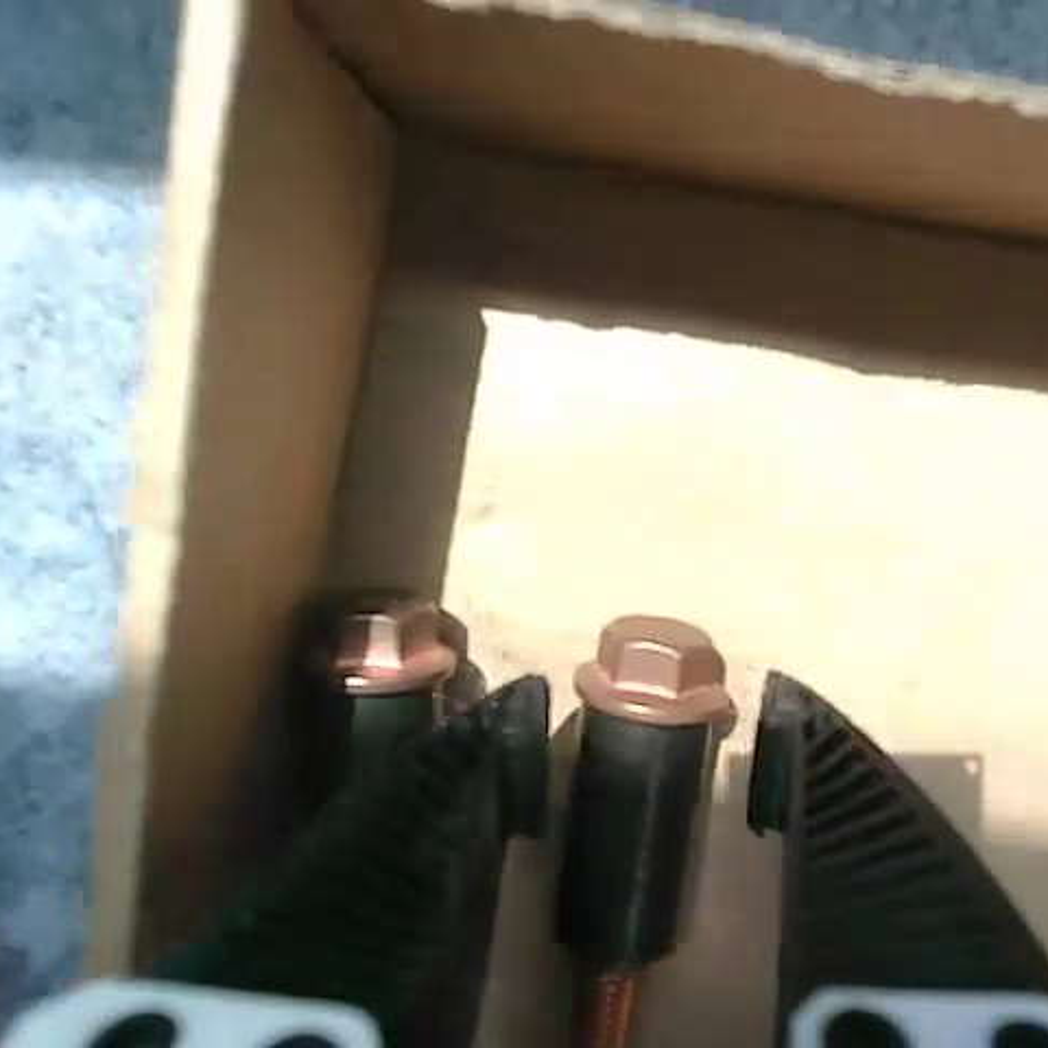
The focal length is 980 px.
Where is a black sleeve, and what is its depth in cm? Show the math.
Location: (638, 822)
Edge pixels: (611, 971), (648, 725)
Size in the image = √((648 − 611)² + (971 − 725)²) = 249 px
Real size ≈ 3.1 cm
Depth = focal length × real size / size in the image = 980 × 3.1 / 249 = 12.2 cm
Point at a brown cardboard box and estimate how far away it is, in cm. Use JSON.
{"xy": [258, 435], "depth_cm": 10.3}
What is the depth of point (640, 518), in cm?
14.0
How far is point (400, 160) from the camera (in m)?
0.132
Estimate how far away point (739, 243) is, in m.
0.135
